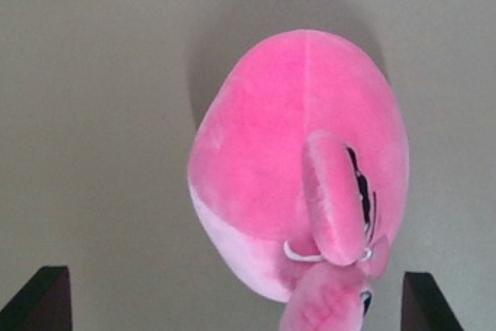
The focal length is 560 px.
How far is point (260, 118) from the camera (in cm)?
31.1
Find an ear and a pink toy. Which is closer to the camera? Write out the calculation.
Ear: at (331, 188), depth ≈ 25.6 cm
Pink toy: at (299, 166), depth ≈ 28.5 cm
Compare the depths: 25.6 < 28.5
Closer: ear
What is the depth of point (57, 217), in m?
0.490
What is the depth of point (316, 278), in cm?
28.4
